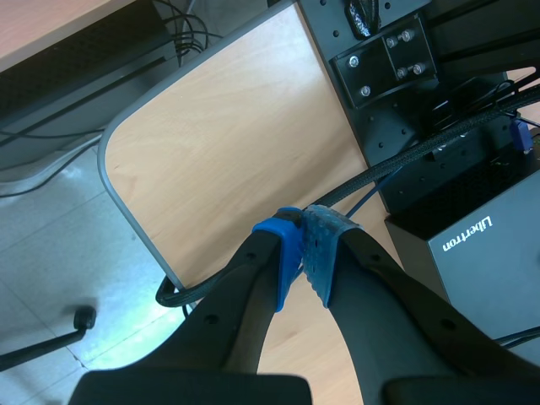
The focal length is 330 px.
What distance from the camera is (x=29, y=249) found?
3.179 feet

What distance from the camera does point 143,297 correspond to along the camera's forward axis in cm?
107.0

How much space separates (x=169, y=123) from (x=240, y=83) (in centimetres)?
7.7

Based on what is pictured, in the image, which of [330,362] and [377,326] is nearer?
[377,326]

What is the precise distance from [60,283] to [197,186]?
0.93 meters

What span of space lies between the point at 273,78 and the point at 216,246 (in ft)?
0.57

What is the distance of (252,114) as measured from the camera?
0.32 metres

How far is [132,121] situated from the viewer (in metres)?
0.30

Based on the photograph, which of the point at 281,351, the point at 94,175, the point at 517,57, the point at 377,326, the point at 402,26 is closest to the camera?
the point at 377,326

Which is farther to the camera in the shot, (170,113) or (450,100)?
(450,100)

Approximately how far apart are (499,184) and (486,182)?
0.046 ft

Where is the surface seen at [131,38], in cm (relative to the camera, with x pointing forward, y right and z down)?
(43.1, -18.5, -22.4)

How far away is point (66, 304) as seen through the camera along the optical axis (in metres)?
1.02

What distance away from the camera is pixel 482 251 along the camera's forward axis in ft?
1.07

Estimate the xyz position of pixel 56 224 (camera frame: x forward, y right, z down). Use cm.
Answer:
(96.9, -63.8, 4.4)

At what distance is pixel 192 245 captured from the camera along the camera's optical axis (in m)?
0.34

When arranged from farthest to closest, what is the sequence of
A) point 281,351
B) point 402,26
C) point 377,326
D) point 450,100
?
point 281,351, point 450,100, point 402,26, point 377,326

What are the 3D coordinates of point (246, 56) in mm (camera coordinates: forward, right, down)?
(307, -24, -142)

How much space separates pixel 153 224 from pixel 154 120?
0.324ft

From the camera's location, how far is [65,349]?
3.452 feet

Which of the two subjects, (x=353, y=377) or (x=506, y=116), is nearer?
(x=506, y=116)

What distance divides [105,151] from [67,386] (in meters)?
1.14

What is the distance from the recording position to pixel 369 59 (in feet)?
1.02
